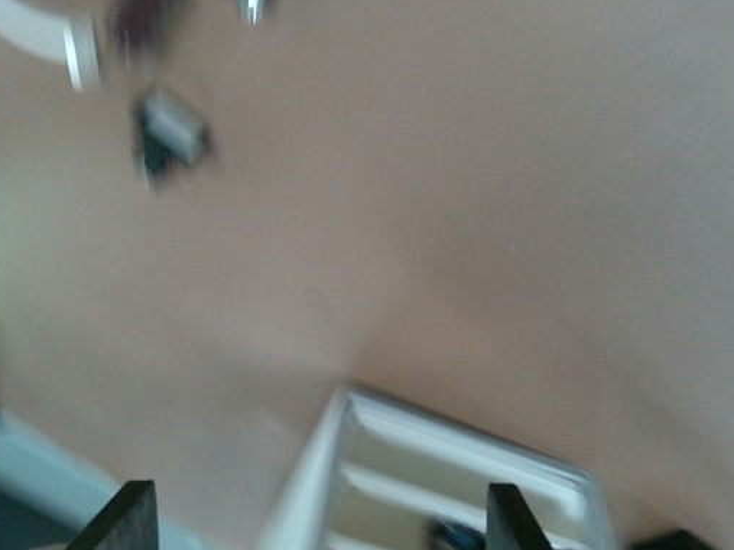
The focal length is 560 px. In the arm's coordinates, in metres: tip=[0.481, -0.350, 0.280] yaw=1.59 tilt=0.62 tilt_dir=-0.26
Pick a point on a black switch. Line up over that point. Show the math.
Black switch: at (172, 130)
Going straight down, the gripper lands at: (418, 133)
Offset right in the image: about -0.171 m
Offset up in the image: about 0.001 m
Image right, in the arm's axes = (cos(yaw), sin(yaw)) = (cos(1.59), sin(1.59)) = (-0.019, 1.000)
Image up, in the arm's axes = (-sin(yaw), cos(yaw)) = (-1.000, -0.019)
Move = offset right * image right + offset up * image up = -0.171 * (-0.019, 1.000) + 0.001 * (-1.000, -0.019) = (0.002, -0.171) m
Target = tip + move = (0.481, -0.350) + (0.002, -0.171) = (0.483, -0.521) m
Length of the move = sqrt(0.002^2 + (-0.171)^2) = 0.171 m
Lined up before moving (within 0.02 m)? 0.171 >= 0.02, so no
